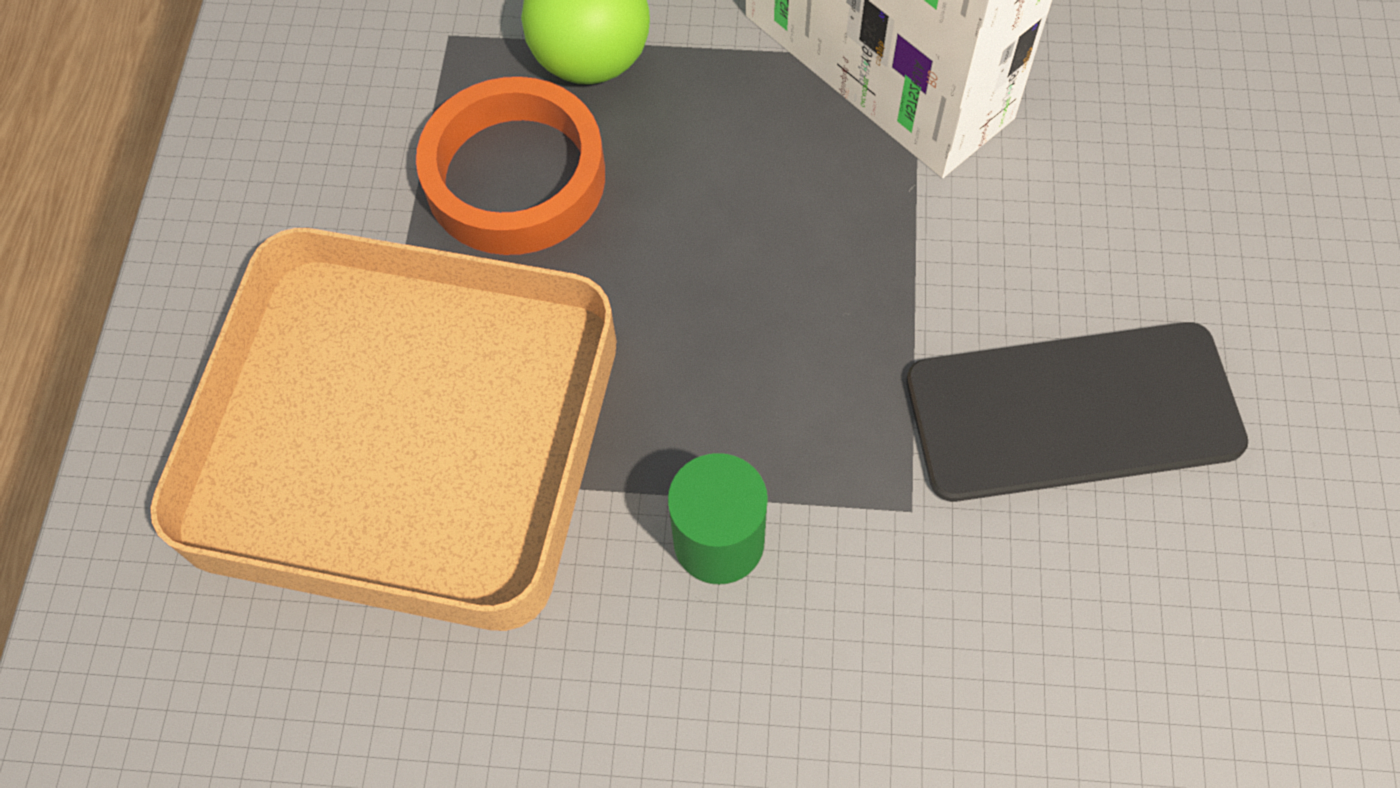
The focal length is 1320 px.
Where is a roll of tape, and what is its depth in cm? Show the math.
Pixel: (494, 110)
Edges: (425, 194), (599, 136)
Size in pixels = √((599 − 425)² + (194 − 136)²) = 183 px
True size ≈ 9.5 cm
Distance from the camera = focal length × true size / size in pixels = 1320 × 9.5 / 183 = 68.5 cm
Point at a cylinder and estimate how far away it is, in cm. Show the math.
Pixel: (718, 518)
Edges: (671, 524), (766, 513)
Size in pixels = √((766 − 671)² + (524 − 513)²) = 96 px
True size ≈ 4.1 cm
Distance from the camera = focal length × true size / size in pixels = 1320 × 4.1 / 96 = 56.4 cm
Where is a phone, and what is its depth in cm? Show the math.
Pixel: (1074, 411)
Edges: (918, 433), (1230, 388)
Size in pixels = √((1230 − 918)² + (433 − 388)²) = 315 px
True size ≈ 15.4 cm
Distance from the camera = focal length × true size / size in pixels = 1320 × 15.4 / 315 = 64.5 cm
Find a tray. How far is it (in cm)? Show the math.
Pixel: (392, 428)
Edges: (199, 384), (585, 463)
Size in pixels = √((585 − 199)² + (463 − 384)²) = 394 px
True size ≈ 18.9 cm
Distance from the camera = focal length × true size / size in pixels = 1320 × 18.9 / 394 = 63.3 cm
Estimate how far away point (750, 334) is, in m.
0.667
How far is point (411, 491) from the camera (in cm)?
63.1
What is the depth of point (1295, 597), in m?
0.603
